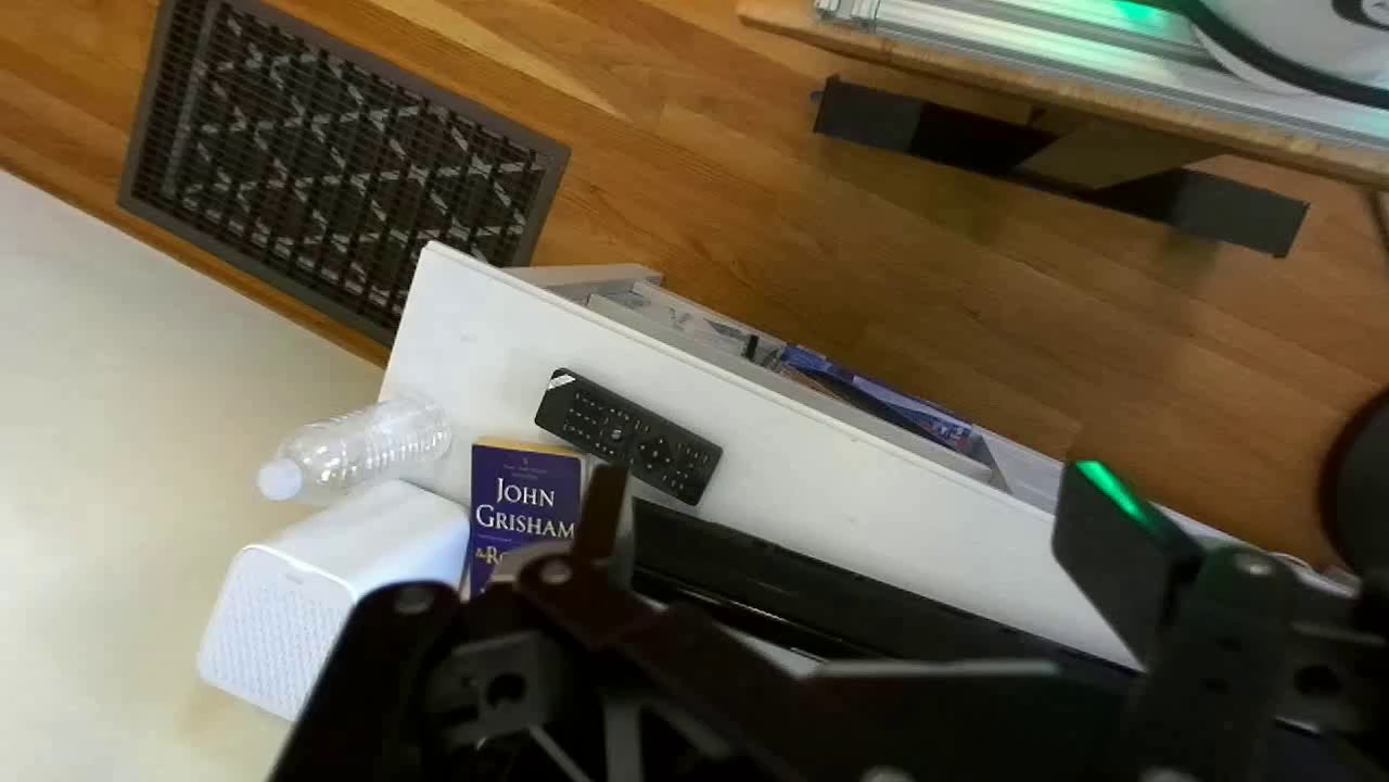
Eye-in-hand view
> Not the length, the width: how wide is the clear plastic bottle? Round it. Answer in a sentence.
For the clear plastic bottle, the width is 0.06m.
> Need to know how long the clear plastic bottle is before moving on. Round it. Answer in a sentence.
At its longest, the clear plastic bottle measures roughly 0.18m.
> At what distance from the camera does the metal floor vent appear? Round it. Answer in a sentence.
The z-distance from the camera to the metal floor vent is 1.48m.
